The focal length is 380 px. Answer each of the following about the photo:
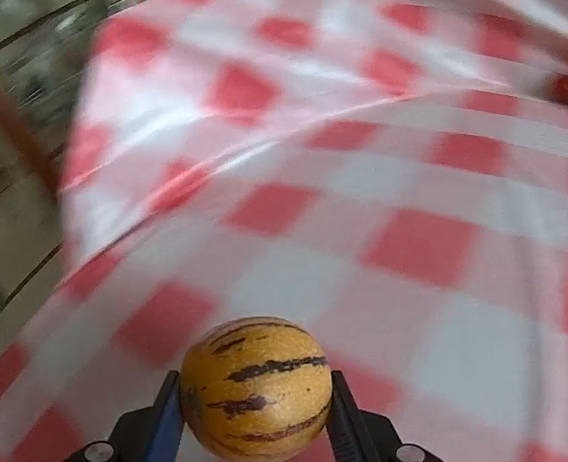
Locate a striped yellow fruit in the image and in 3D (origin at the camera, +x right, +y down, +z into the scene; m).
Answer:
[256, 390], at (-0.006, 0.039, 0.087)

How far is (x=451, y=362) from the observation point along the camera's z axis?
0.146 m

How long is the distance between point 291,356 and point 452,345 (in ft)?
0.315

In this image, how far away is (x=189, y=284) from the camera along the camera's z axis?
0.235 metres

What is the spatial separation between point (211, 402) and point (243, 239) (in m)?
0.170

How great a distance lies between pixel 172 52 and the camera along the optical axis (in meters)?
0.301

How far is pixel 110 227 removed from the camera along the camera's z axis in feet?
0.949

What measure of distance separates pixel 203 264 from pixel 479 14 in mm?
401

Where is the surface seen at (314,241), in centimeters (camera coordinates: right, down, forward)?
(1.9, 0.6, 23.2)

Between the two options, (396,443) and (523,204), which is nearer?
(396,443)

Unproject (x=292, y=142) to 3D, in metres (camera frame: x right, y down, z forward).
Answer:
(0.008, -0.083, 0.347)

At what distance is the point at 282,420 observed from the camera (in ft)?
0.282

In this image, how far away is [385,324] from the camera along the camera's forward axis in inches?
6.77

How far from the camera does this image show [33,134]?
115.1 centimetres

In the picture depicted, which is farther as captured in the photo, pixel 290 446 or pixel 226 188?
pixel 226 188

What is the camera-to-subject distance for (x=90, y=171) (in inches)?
11.32

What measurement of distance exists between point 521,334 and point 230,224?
0.200 meters

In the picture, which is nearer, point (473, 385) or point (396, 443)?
point (396, 443)
